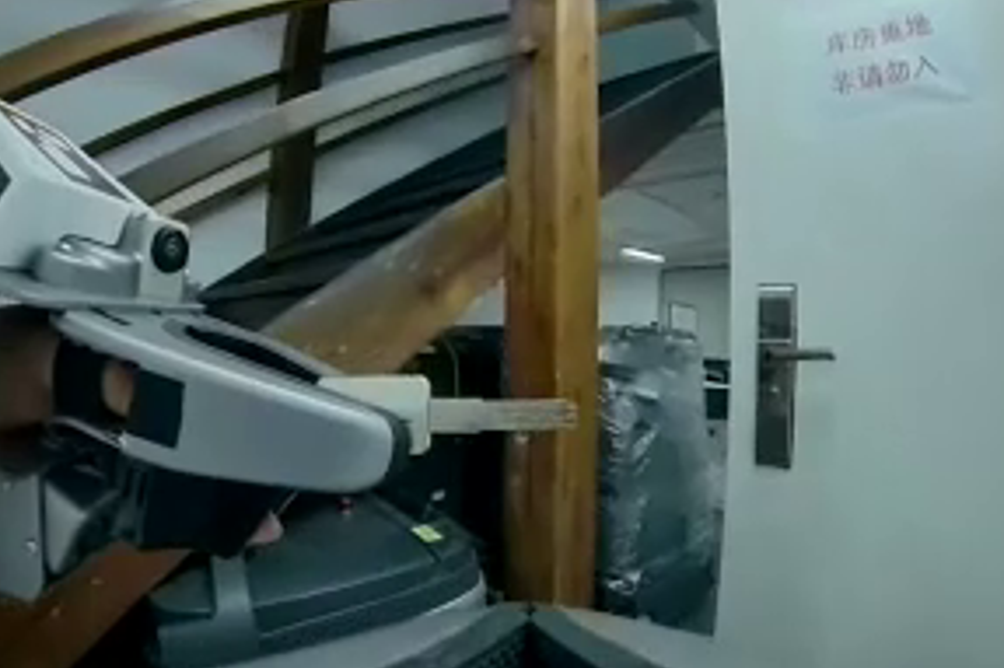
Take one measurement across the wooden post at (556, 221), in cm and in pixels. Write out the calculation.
Actual size ≈ 20.1 cm
Edges: (509, 221), (596, 222)
Apparent size = √((596 - 509)² + (222 - 221)²) = 87 px
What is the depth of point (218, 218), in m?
2.055
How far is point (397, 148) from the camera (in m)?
2.555
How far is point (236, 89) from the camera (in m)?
1.931
